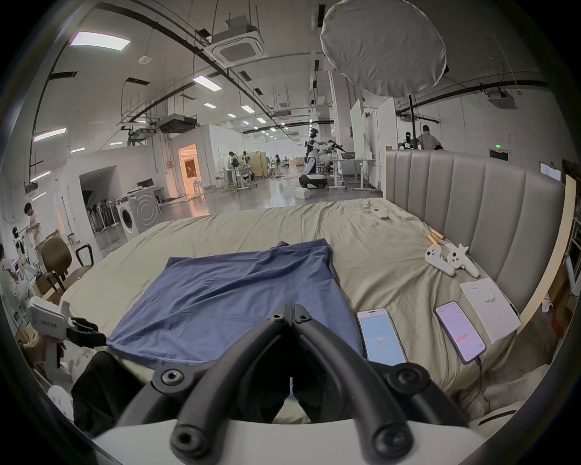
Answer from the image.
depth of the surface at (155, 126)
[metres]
It's 4.680 m away.

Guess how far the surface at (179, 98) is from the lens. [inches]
Its depth is about 189.3 in.

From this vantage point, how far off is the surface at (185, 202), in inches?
Looks like 207.7 in.

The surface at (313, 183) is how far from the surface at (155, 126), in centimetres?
Around 687.0 cm, point to point.

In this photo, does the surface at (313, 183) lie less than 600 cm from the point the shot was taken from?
yep

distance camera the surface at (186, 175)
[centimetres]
It's about 661.1 cm away.

